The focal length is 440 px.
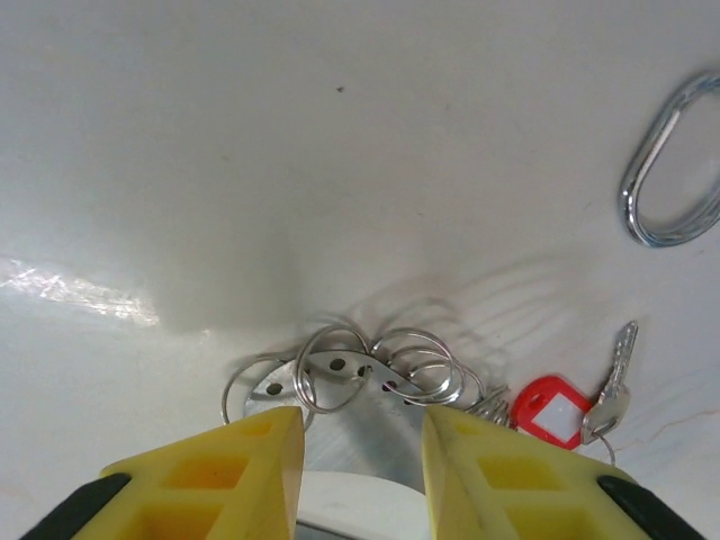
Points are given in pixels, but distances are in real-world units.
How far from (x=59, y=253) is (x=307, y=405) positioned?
0.234 ft

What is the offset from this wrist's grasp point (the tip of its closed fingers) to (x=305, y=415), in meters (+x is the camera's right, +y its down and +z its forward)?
(-0.016, 0.008, 0.032)

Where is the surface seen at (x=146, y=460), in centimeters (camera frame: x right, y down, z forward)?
(-3.3, 3.0, 6.8)

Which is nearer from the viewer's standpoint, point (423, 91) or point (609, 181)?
point (423, 91)

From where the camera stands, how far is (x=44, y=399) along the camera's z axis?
3.95 inches

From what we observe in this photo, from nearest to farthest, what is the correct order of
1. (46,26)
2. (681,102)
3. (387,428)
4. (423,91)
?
(46,26)
(423,91)
(681,102)
(387,428)

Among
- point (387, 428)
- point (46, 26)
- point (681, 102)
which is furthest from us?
point (387, 428)

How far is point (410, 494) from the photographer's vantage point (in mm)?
160

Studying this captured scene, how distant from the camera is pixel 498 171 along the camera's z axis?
108mm

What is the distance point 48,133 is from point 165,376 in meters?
0.059

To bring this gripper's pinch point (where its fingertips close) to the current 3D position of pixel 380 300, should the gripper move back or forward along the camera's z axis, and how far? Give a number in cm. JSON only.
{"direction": "forward", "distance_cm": 2.1}

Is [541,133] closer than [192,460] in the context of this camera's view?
No

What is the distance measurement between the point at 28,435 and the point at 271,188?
8.3 centimetres

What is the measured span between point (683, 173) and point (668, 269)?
1.35 inches

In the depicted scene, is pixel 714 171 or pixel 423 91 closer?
pixel 423 91

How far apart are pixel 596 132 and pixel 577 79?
0.016 meters

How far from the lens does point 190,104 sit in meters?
0.081

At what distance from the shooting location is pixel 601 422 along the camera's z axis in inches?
6.78

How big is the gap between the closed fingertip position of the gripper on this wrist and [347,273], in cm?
3.6

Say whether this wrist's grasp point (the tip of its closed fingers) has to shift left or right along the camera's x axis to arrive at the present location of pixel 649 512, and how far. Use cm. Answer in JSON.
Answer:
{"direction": "right", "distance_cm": 3.6}

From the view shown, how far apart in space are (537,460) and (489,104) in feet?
0.241

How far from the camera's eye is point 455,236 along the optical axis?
4.44 inches

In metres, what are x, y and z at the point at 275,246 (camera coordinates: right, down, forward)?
(-0.019, -0.005, 0.100)

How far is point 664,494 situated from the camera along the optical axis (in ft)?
0.749

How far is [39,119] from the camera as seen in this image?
0.248 ft

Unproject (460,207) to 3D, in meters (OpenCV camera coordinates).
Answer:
(0.025, -0.015, 0.109)

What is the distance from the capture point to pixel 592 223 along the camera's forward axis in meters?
0.124
